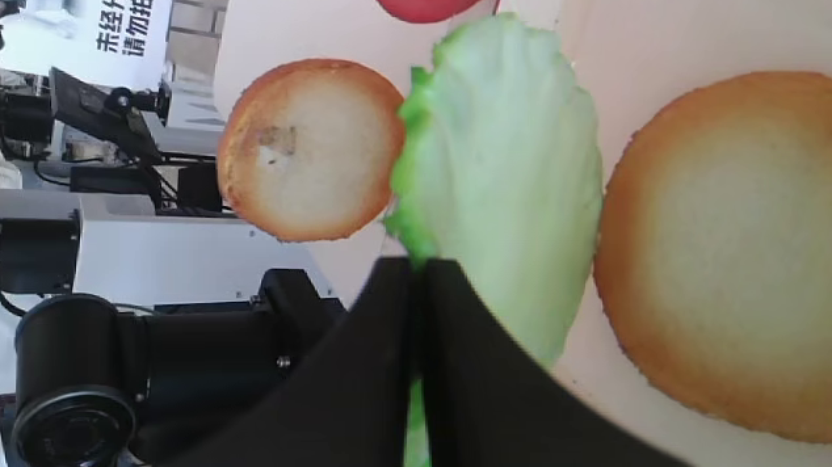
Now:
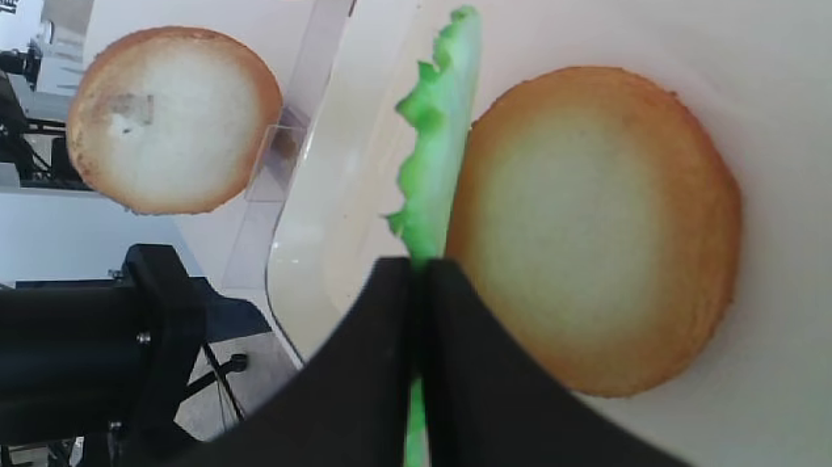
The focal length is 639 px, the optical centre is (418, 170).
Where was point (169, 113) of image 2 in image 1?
[310, 143]
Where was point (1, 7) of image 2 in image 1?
[131, 51]
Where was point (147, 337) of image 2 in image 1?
[287, 361]
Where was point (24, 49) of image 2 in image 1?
[155, 88]
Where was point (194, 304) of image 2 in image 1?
[328, 328]
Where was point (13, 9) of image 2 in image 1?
[141, 52]
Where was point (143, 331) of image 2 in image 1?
[283, 355]
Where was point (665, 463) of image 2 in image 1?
on the gripper
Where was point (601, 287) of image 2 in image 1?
[805, 316]
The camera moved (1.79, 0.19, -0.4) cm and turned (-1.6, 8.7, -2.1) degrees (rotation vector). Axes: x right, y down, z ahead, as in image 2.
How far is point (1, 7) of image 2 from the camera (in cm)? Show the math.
In image 1: (131, 51)
Lens distortion: small
Corrected for the turn = (131, 51) rotated by (1.6, -8.7, 2.1) degrees = (8, 8)
Shift in x = 8 - 1 = 7 px, too small to triangulate
Depth by eye ≈ 225.1 cm
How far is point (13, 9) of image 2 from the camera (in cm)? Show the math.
In image 1: (141, 52)
Lens distortion: small
Corrected for the turn = (141, 52) rotated by (1.6, -8.7, 2.1) degrees = (20, 10)
Shift in x = 20 - 13 = 7 px, too small to triangulate
Depth by eye ≈ 227.1 cm
